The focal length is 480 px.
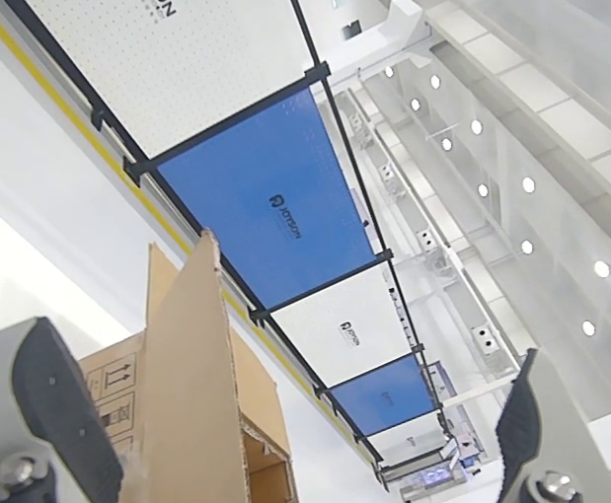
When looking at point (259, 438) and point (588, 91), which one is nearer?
point (259, 438)

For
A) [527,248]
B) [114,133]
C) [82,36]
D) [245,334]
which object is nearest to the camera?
[82,36]

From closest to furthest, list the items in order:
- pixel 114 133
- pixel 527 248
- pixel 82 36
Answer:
pixel 82 36
pixel 114 133
pixel 527 248

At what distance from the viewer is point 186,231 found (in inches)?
116.34

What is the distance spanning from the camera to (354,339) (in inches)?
157.69

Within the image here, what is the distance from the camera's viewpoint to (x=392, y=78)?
1176.9cm

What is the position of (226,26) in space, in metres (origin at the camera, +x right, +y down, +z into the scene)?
(-0.362, -1.018, 2.302)

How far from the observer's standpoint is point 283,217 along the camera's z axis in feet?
9.967

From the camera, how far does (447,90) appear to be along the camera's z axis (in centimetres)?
1105.9

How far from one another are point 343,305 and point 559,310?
7.238 meters

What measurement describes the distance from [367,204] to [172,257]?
4.235ft

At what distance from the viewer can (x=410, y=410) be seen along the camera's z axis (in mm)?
5058

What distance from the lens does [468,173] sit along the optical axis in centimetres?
1080.8

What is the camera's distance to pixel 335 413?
475.7cm

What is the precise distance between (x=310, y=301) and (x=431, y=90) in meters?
9.051

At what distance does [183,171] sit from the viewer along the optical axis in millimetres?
2678

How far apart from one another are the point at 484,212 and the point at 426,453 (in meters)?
6.104

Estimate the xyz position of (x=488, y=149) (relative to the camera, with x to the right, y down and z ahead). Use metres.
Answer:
(3.839, -2.120, 10.429)

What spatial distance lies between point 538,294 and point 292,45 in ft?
28.485

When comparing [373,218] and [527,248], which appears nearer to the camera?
[373,218]

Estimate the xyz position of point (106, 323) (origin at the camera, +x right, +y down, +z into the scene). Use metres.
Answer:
(-0.270, 0.097, 0.624)

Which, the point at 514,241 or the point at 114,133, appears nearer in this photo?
the point at 114,133

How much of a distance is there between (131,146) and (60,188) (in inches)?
28.32
